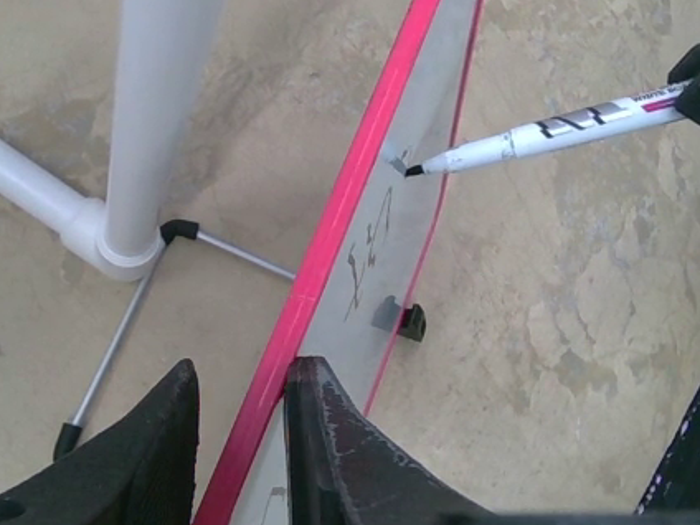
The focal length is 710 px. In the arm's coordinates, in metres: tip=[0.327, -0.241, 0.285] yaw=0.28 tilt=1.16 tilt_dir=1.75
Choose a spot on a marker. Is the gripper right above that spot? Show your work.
Marker: at (555, 134)
Spot straight below the gripper: (253, 368)
Offset right in the picture ≈ 0.092 m
Offset up in the picture ≈ 0.073 m
Picture right, in the arm's axes = (cos(yaw), sin(yaw)) = (cos(0.28), sin(0.28)) = (0.961, 0.276)
Picture up, in the arm's axes = (-sin(yaw), cos(yaw)) = (-0.276, 0.961)
Move = offset right × picture right + offset up × picture up = 0.092 × (0.961, 0.276) + 0.073 × (-0.276, 0.961) = (0.068, 0.096) m
Goal = tip + move = (0.327, -0.241) + (0.068, 0.096) = (0.395, -0.145) m
Length of the move = √(0.068² + 0.096²) = 0.118 m
Lined up (within 0.02 m)? 0.118 ≥ 0.02, so no
